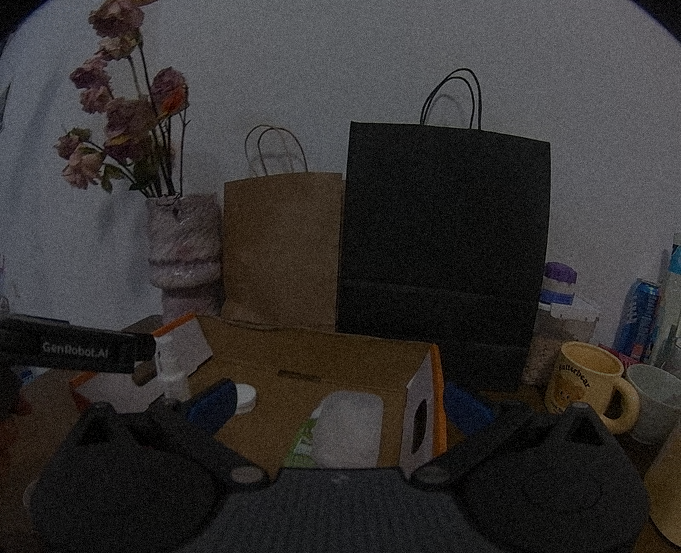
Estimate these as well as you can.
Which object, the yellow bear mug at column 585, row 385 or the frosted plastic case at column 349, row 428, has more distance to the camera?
That would be the yellow bear mug.
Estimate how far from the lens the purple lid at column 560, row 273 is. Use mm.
The purple lid at column 560, row 273 sits about 334 mm away.
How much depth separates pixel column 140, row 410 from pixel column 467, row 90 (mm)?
Roughly 85 mm.
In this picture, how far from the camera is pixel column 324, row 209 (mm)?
It's 431 mm away.
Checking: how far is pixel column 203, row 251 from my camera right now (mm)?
Close to 463 mm.
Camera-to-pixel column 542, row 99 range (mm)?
It's 348 mm away.
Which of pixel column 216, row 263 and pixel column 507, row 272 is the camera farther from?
Pixel column 216, row 263 is further away.
